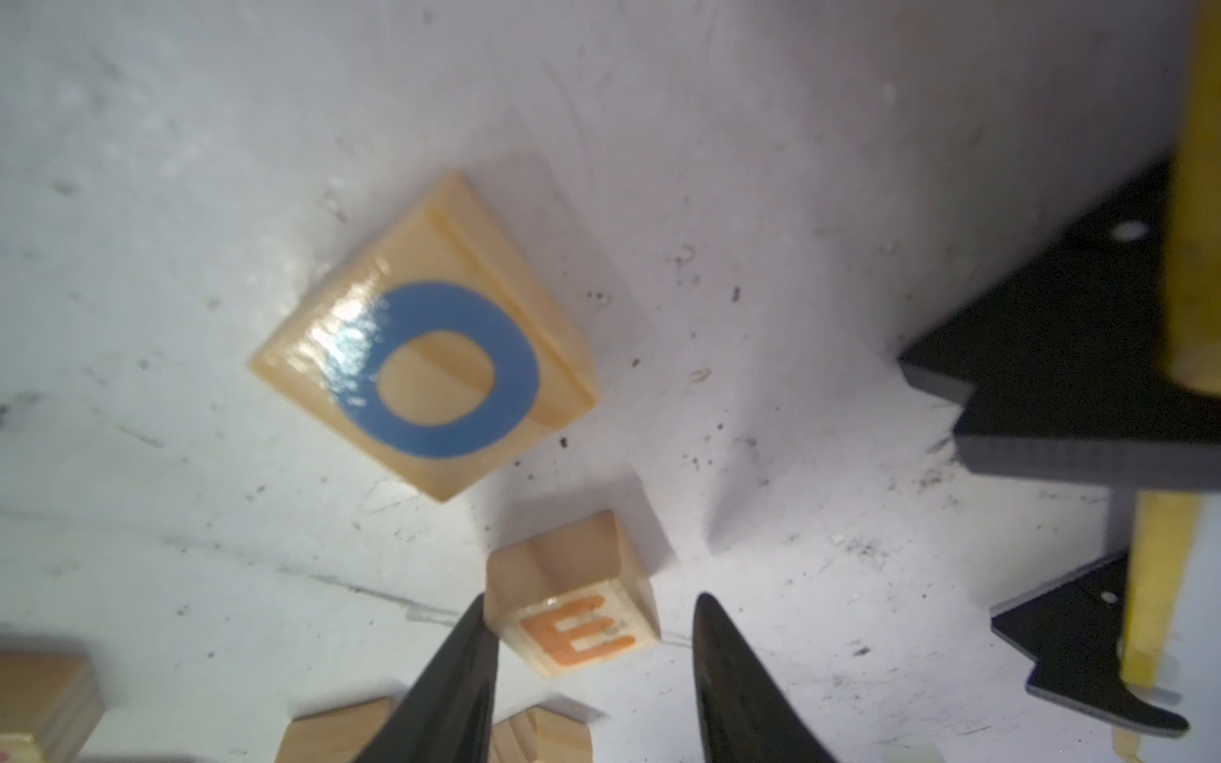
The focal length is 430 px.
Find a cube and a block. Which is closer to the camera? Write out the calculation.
Cube: pixel (536, 737), depth ~ 13.4 cm
Block: pixel (570, 608), depth ~ 8.5 cm
Compare the depths: 8.5 < 13.4
Answer: block
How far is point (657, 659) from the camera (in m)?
0.14
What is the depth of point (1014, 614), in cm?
14.4
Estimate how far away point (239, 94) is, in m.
0.05
